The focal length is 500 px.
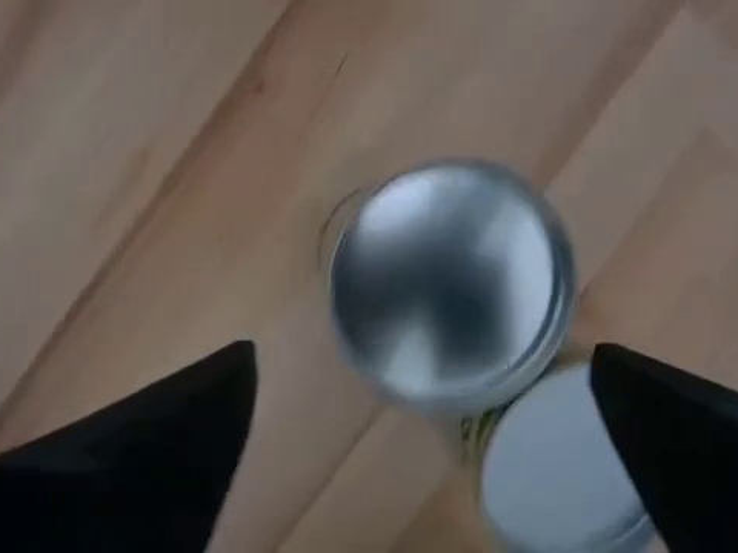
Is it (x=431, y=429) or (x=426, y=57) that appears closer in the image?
(x=426, y=57)

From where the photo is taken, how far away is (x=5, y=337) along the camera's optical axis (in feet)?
0.695

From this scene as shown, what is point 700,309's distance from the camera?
9.94 inches

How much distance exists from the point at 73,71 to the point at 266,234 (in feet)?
0.324

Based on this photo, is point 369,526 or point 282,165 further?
point 369,526

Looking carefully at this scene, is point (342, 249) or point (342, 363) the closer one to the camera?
point (342, 249)

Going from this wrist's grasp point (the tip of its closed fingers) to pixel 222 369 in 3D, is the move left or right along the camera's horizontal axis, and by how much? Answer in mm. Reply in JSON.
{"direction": "left", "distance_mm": 40}

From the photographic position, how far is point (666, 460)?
0.081 metres

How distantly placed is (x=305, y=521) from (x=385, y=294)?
0.162 meters

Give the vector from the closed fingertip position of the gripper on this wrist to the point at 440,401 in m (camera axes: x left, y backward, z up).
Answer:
(-0.006, -0.029, -0.015)

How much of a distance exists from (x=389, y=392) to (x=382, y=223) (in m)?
0.047

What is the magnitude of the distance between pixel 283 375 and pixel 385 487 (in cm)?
7.6

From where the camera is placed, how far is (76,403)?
21.9cm

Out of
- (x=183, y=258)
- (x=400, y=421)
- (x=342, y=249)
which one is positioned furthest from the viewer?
(x=400, y=421)

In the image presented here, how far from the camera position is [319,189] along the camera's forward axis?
22.1cm

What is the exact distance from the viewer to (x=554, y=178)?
9.17 inches

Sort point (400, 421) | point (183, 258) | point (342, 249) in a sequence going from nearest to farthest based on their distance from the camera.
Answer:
point (342, 249)
point (183, 258)
point (400, 421)

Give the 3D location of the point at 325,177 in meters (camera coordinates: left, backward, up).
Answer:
(0.019, -0.220, 0.044)

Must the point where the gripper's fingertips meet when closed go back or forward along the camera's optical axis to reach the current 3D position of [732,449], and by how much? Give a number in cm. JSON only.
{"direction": "back", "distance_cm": 4.1}

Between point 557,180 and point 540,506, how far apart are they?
149 millimetres

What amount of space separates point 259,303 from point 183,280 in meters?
0.033

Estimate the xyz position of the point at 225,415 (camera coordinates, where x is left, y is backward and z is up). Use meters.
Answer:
(0.025, -0.088, -0.025)

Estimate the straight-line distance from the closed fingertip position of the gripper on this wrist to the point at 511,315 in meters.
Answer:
0.038

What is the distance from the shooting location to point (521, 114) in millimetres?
227

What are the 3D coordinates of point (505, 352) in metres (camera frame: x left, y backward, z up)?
(-0.038, -0.136, -0.021)

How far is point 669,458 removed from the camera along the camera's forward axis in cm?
8.0

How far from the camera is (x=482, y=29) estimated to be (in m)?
0.220
